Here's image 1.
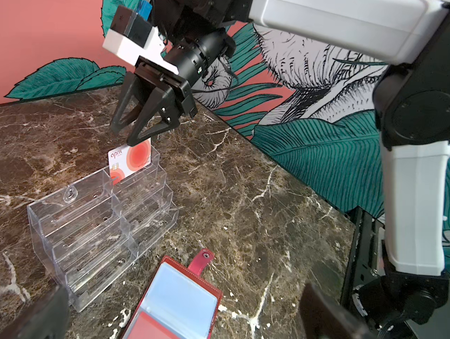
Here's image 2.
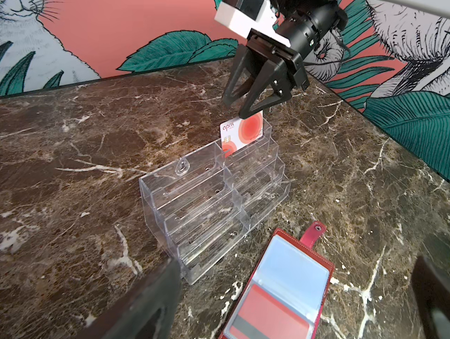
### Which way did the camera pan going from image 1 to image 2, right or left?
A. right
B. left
B.

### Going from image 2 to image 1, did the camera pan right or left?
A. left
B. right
B.

